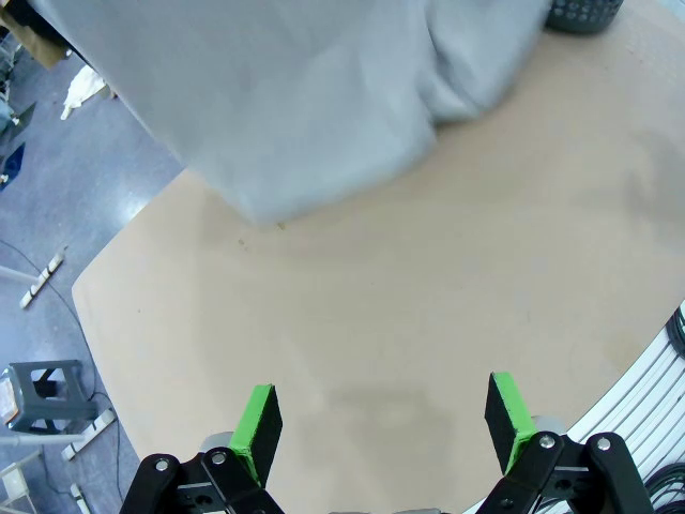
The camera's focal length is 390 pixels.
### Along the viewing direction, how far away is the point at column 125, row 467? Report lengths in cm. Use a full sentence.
The estimated depth of the point at column 125, row 467 from the camera is 140.1 cm.

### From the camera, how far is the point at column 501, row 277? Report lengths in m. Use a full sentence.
The camera sees the point at column 501, row 277 at a depth of 0.399 m.

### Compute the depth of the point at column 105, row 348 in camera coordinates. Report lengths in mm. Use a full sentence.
The range from the camera to the point at column 105, row 348 is 511 mm.

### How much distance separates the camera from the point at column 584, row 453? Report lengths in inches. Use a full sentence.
From the viewpoint of this photo, the point at column 584, row 453 is 3.2 in away.

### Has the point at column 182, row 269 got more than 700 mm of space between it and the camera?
Nope

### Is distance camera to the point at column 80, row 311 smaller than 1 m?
Yep

